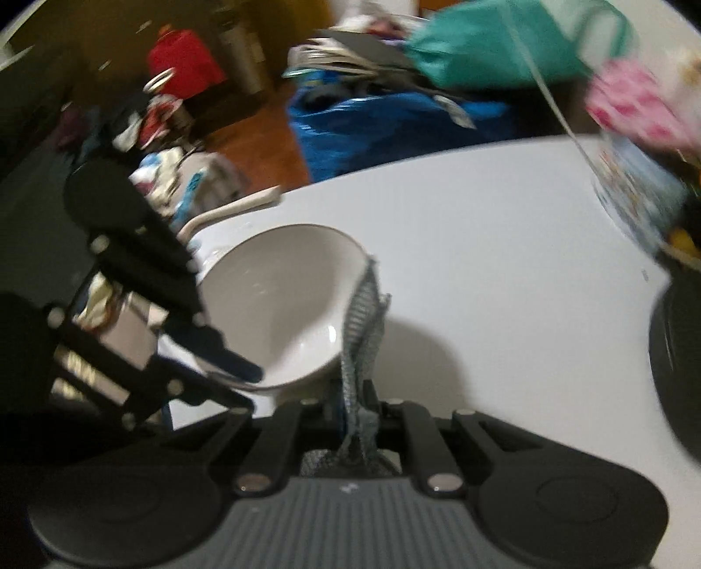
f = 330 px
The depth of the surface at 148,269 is 128 millimeters.
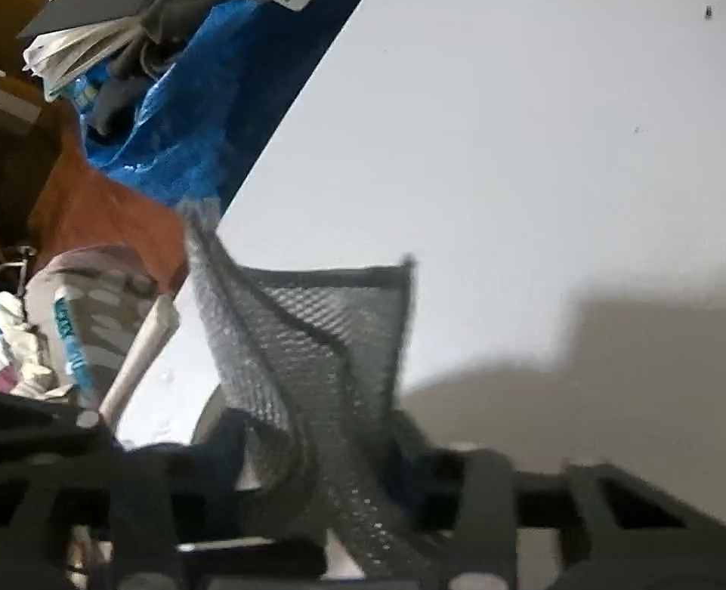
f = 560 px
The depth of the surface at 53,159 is 2666 millimeters.
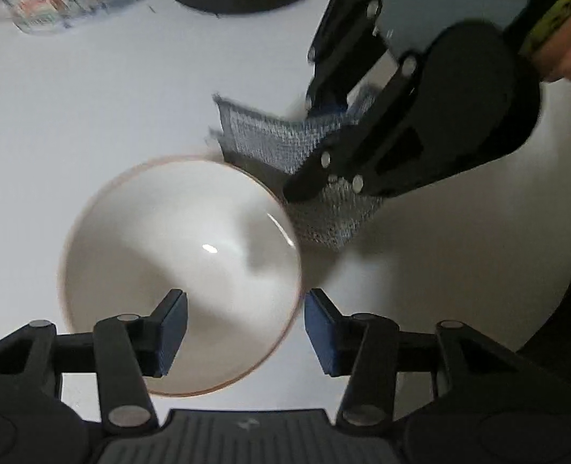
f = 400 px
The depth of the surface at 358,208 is 201 millimeters.
